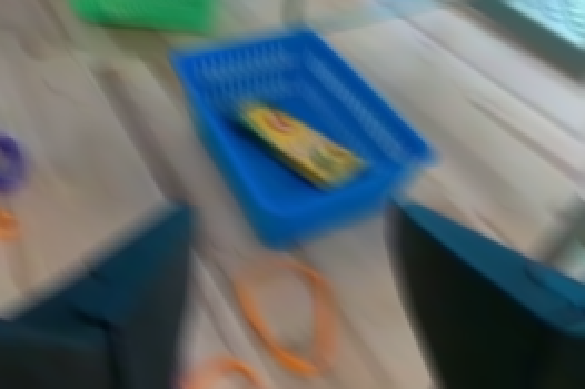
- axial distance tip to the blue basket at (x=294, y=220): 14.9 centimeters.
